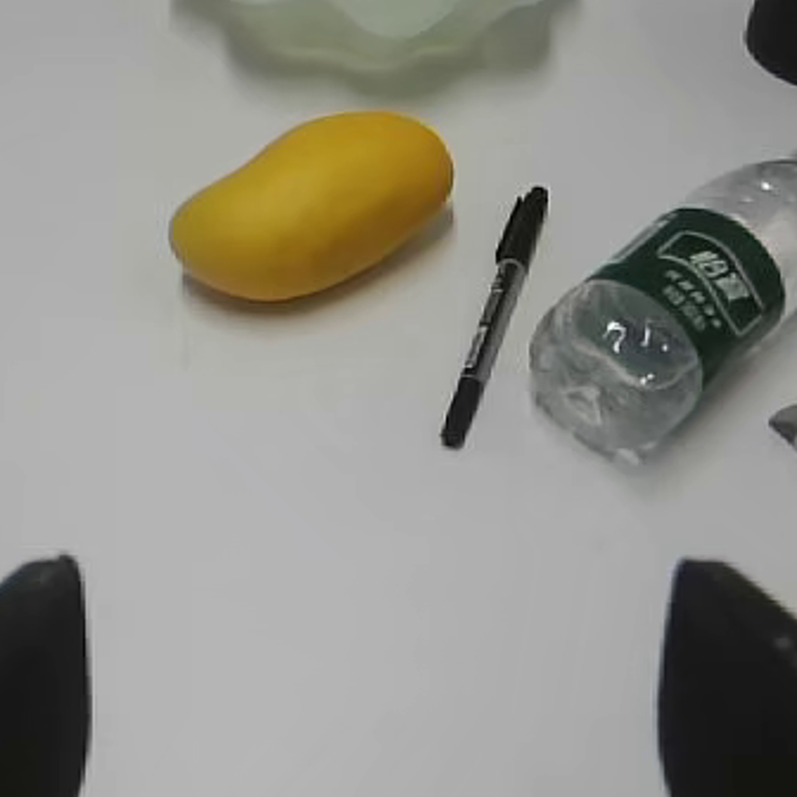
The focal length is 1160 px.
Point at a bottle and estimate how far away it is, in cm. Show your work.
Location: (625, 354)
Edges: (650, 225), (763, 340)
Apparent span = √((763 − 650)² + (340 − 225)²) = 161 px
Actual span ≈ 5.7 cm
Depth = focal length × actual span ÷ apparent span = 1160 × 5.7 ÷ 161 = 41.1 cm
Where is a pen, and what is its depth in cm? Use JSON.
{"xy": [515, 252], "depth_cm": 47.7}
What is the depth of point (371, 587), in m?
0.385
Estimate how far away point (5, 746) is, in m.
0.097
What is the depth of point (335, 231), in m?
0.440
